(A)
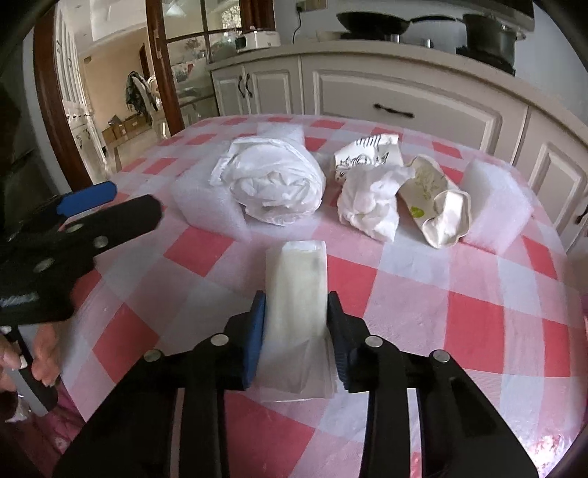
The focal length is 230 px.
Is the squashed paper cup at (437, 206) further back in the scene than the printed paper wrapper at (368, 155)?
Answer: No.
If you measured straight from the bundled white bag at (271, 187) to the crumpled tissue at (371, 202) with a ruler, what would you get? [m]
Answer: Roughly 0.069 metres.
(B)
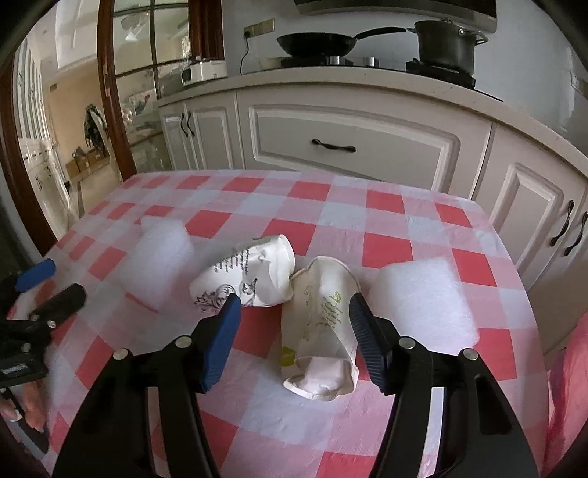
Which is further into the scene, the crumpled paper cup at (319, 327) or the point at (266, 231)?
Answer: The point at (266, 231).
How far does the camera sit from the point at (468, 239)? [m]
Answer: Roughly 0.239 metres.
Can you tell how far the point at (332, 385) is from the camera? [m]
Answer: Roughly 0.112 metres.
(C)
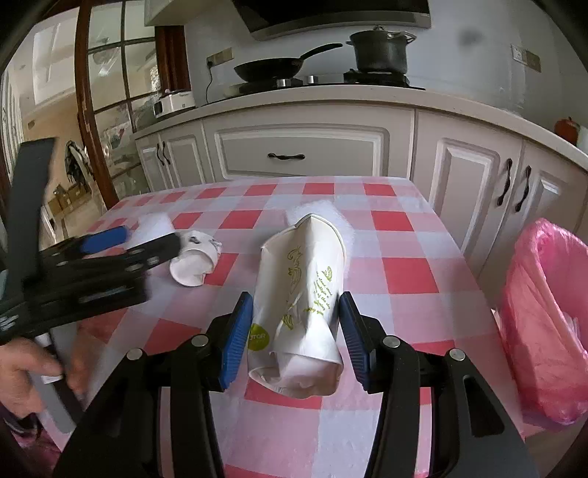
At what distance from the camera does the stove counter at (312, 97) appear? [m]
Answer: Roughly 0.487 metres.
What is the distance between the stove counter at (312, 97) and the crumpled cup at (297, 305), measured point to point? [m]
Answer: Roughly 0.552 metres.
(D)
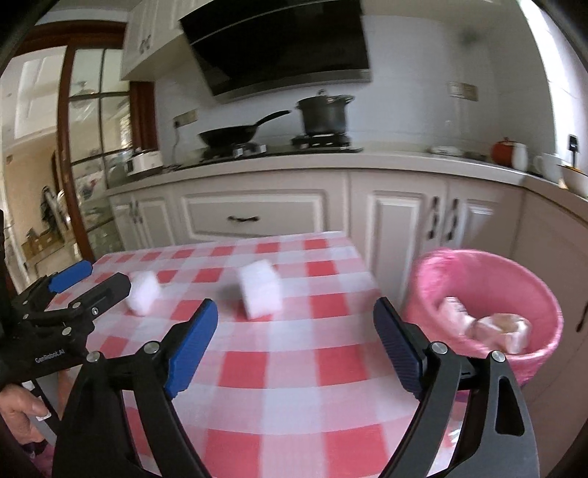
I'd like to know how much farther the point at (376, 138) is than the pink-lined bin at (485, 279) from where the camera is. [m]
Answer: Roughly 0.730 metres.
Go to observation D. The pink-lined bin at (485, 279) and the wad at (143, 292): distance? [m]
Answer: Roughly 0.582 metres.
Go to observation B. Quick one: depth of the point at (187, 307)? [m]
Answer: Roughly 0.183 metres.
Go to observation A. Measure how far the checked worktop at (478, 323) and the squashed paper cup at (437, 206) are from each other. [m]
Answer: Roughly 0.093 metres.
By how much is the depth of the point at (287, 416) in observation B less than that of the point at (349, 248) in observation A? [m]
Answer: 0.053 metres.
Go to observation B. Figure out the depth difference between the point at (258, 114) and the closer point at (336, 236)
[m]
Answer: Roughly 0.369 metres.
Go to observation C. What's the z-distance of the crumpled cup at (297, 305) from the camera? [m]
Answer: Roughly 0.105 metres.
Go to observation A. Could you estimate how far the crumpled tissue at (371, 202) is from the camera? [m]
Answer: Roughly 0.150 metres.
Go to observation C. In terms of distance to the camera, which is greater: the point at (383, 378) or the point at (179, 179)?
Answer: The point at (179, 179).
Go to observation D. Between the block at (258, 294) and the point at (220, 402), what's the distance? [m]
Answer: Roughly 0.148 metres.
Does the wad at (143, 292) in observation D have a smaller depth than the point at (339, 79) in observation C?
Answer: Yes.
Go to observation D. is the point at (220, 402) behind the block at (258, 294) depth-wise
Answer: No.
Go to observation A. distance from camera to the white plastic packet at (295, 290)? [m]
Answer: Roughly 0.111 metres.
